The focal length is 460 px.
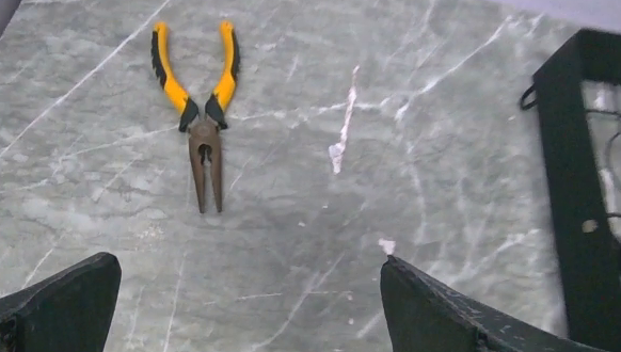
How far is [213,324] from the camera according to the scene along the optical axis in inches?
11.22

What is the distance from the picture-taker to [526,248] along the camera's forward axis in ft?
1.171

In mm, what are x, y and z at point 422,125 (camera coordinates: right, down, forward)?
(89, -40, 388)

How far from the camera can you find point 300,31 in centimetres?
40.5

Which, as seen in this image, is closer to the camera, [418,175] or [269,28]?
[418,175]

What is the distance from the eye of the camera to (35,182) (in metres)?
0.300

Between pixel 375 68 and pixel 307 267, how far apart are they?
7.29 inches

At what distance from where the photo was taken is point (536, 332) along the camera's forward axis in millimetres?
89

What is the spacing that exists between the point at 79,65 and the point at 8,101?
5.9 centimetres

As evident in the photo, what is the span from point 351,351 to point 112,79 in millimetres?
266

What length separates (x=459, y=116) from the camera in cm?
39.9

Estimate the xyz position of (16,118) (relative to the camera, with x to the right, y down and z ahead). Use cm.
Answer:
(-21.4, -4.2, 31.8)

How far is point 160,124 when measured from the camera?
1.113ft

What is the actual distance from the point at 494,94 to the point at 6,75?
396mm

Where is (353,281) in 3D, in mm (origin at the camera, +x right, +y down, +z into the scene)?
(29, 73, 317)

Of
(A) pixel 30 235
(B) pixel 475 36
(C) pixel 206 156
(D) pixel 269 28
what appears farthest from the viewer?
(B) pixel 475 36

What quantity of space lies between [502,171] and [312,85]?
0.547ft

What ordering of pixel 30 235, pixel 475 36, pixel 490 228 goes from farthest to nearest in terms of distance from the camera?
pixel 475 36 → pixel 490 228 → pixel 30 235

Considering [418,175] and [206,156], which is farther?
[418,175]

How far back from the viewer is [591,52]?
15.06 inches

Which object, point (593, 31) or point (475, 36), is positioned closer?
point (593, 31)

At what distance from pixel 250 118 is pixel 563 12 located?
1.082ft

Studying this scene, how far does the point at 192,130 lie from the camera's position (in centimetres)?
32.9
